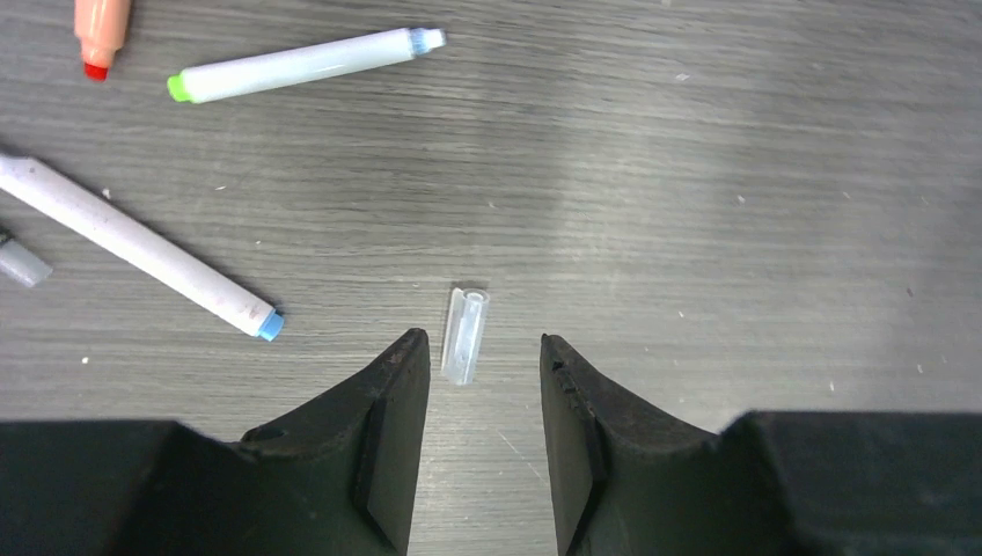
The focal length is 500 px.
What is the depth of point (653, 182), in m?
0.184
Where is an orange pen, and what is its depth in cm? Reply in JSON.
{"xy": [96, 23], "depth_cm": 13.4}
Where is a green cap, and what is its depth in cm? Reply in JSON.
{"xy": [175, 81], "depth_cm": 14.4}
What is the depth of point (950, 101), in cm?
18.1
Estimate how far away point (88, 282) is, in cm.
17.9
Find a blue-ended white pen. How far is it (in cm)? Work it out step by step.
Pixel: (222, 80)
Edges: (169, 90), (443, 37)
Span in pixels = √((443 − 169)² + (90 − 37)²) = 279 px
True span ≈ 8.2 cm
Distance = focal length × true span / span in pixels = 500 × 8.2 / 279 = 14.7 cm
